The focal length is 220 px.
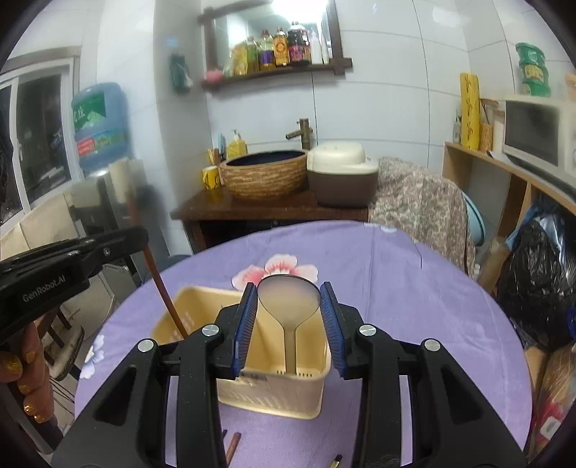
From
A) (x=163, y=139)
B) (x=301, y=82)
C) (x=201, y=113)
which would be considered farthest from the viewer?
(x=201, y=113)

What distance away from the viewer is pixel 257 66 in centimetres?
83.4

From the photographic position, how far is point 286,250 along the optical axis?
49.5 centimetres

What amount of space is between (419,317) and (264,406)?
10.35 inches

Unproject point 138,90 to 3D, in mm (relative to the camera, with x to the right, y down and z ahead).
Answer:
(-653, -618, 648)

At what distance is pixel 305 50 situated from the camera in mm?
728

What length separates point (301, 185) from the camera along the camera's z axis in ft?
2.743

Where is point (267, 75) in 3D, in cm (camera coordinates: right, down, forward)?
(-10.2, -76.1, 87.4)

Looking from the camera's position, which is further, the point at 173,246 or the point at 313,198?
the point at 173,246

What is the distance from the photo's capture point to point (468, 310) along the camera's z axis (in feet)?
0.880

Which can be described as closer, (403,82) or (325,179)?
(325,179)

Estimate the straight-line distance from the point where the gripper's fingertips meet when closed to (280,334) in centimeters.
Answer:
9.0

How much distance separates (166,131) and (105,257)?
91.5cm

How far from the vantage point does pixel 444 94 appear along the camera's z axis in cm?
74.6

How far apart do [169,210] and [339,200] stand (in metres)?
0.757

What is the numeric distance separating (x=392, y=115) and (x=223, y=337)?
114.8 centimetres

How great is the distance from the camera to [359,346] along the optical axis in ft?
0.244

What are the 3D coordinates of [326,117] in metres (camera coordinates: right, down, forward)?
(0.185, -0.563, 0.968)

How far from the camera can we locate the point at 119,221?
71.6cm

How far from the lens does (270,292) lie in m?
0.129

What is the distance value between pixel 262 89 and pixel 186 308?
110.3 centimetres

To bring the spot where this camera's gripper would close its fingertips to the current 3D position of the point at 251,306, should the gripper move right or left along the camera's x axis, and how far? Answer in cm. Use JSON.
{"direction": "left", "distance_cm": 2.0}

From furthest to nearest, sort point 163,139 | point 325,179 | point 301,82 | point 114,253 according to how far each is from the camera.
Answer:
point 301,82
point 163,139
point 325,179
point 114,253

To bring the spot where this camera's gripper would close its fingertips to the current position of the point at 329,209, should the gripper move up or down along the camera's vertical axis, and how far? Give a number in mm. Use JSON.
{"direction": "up", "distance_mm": 110}

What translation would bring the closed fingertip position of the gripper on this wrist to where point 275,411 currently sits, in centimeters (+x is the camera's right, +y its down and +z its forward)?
(-1.6, 17.2, 6.6)

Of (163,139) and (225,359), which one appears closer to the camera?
(225,359)

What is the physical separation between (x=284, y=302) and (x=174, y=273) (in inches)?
16.81
